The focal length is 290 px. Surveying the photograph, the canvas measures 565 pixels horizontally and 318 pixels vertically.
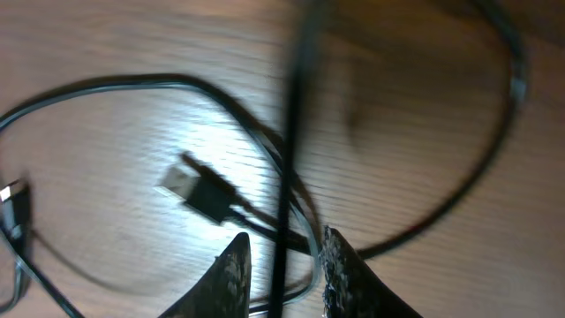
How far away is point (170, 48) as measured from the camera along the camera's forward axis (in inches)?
4.35

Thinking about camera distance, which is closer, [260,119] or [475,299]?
[260,119]

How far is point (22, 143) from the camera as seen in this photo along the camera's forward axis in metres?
0.14

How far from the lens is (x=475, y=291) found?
0.489 ft

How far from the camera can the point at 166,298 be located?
0.566 feet

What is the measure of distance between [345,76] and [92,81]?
104 millimetres

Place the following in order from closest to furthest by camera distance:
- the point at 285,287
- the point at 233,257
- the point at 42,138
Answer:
the point at 233,257 → the point at 42,138 → the point at 285,287

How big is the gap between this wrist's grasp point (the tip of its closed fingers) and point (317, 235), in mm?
51

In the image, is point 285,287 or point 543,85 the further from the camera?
point 285,287

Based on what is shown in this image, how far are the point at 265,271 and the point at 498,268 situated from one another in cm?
11.8

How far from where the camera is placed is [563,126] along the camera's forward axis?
0.11 meters

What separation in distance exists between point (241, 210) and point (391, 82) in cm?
8.8

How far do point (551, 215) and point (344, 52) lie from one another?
0.388 feet

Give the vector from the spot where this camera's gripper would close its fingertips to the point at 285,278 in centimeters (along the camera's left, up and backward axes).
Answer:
(-0.3, -3.1, -6.2)

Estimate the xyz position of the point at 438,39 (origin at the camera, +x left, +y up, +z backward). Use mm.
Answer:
(-57, 42, -102)

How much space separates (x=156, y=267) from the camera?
162 millimetres

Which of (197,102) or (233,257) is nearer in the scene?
(233,257)

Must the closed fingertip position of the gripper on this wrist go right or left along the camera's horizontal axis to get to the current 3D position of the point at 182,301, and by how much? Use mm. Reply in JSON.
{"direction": "left", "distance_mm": 20}

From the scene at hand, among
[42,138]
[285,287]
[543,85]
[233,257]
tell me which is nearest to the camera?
[233,257]

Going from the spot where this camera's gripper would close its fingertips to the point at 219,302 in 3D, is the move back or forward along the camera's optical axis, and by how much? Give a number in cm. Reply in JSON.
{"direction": "back", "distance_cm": 2.7}

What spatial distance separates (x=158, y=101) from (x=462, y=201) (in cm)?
14.0

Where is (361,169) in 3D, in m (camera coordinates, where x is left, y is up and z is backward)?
(-0.036, -0.005, -0.125)

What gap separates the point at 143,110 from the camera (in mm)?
123

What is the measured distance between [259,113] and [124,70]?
0.06 metres

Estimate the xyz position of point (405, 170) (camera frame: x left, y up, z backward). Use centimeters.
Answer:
(-5.4, -0.5, -12.4)

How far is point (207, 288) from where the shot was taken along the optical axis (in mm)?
64

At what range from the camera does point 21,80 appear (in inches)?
4.79
